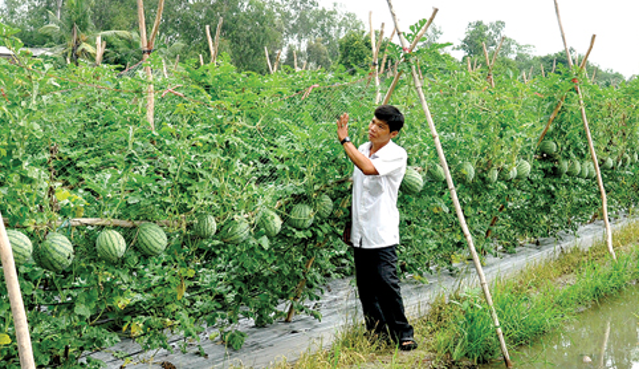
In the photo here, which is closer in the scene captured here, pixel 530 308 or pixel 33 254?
pixel 33 254

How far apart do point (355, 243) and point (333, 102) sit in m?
2.19

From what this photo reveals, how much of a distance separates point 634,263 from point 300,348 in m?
4.17

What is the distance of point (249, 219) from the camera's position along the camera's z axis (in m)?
4.15

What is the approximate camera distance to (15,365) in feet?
11.3

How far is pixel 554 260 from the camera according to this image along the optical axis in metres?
7.18

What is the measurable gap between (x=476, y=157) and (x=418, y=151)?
1.00 meters

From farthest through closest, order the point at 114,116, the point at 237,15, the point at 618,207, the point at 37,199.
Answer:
the point at 237,15, the point at 618,207, the point at 114,116, the point at 37,199

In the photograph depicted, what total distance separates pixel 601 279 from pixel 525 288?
89cm

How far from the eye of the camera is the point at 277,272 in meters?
4.80

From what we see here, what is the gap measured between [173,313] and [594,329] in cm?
360

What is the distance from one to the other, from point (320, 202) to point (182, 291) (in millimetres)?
1138

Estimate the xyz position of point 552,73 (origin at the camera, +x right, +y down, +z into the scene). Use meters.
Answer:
(2.53, -1.20, 7.10)

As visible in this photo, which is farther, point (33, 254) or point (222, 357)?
point (222, 357)

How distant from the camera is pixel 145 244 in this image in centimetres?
359

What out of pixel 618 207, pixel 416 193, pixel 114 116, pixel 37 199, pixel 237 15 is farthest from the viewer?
pixel 237 15

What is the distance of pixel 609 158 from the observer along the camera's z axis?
8.21 m

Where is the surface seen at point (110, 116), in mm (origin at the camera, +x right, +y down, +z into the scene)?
(-1208, -404, 4154)

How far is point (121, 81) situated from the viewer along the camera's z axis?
4.29 meters

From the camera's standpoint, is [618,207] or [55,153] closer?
[55,153]

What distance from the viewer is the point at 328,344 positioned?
493 centimetres

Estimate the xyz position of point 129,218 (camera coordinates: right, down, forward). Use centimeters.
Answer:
(-99, 17, 374)

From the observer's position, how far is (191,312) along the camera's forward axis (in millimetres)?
4185
